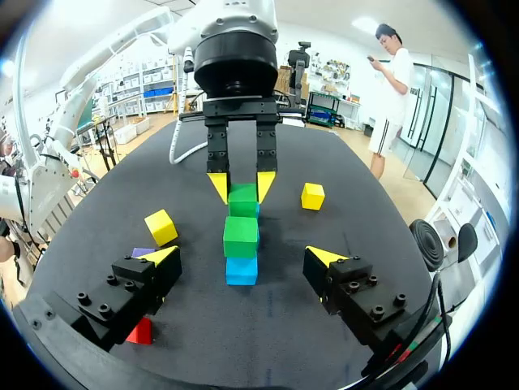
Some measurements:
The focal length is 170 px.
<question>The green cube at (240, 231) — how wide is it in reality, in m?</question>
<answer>Approximately 0.030 m.</answer>
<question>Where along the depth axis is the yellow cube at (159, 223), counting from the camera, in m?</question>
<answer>Approximately 0.185 m.</answer>
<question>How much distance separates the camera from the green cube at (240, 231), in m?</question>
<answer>Approximately 0.151 m.</answer>
